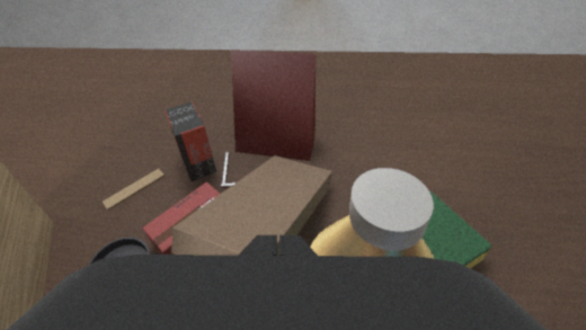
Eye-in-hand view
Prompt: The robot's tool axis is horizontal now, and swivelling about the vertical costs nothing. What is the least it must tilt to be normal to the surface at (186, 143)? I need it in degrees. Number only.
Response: 0

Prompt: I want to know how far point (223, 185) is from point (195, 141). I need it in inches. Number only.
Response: 2.5

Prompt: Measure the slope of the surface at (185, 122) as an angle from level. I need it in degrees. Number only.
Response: 0

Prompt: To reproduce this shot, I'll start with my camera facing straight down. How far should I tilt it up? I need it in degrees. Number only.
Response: 43

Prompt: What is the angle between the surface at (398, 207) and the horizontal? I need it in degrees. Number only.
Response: 0

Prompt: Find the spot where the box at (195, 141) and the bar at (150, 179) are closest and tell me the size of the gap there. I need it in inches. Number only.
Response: 1.0

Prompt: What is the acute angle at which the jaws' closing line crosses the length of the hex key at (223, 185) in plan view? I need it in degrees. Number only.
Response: 88

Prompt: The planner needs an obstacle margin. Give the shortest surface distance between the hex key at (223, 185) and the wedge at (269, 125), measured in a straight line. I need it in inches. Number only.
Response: 0.3

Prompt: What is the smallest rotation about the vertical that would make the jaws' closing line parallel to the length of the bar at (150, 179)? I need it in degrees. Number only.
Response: 42

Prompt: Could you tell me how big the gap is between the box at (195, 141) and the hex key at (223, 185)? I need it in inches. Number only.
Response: 0.3

